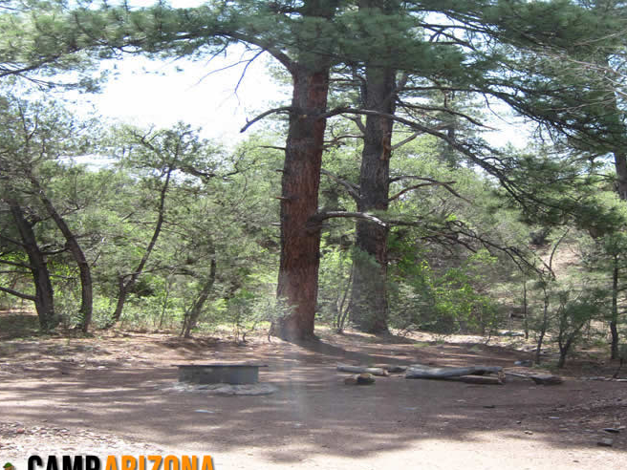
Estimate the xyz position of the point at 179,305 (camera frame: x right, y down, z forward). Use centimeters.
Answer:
(-275, 144, 1318)

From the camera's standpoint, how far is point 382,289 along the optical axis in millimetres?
15947

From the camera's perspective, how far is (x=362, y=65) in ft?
31.3

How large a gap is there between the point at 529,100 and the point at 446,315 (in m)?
8.57

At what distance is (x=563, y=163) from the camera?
36.0 feet

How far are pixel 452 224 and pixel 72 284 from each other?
7760 mm

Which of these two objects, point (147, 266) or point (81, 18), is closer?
point (81, 18)

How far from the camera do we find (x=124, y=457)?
3.99 meters

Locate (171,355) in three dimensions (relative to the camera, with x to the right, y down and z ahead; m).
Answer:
(-2.27, 1.93, 10.30)

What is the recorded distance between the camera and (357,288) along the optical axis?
52.2 feet

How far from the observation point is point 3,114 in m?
10.8

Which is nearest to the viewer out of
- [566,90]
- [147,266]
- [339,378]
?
[339,378]

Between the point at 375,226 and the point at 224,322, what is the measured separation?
522 cm

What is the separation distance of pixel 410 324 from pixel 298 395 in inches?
389

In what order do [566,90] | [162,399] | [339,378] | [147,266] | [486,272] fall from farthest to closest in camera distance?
[486,272], [147,266], [566,90], [339,378], [162,399]

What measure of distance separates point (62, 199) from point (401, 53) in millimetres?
6303

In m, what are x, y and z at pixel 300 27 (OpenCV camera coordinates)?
(-0.18, -2.92, 9.00)

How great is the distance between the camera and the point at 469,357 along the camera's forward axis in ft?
39.7

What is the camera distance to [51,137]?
11.0 m

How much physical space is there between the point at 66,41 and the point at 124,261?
480cm

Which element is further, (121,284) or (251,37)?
(121,284)

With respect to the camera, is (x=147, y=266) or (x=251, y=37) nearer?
(x=251, y=37)

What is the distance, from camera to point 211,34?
9506 mm
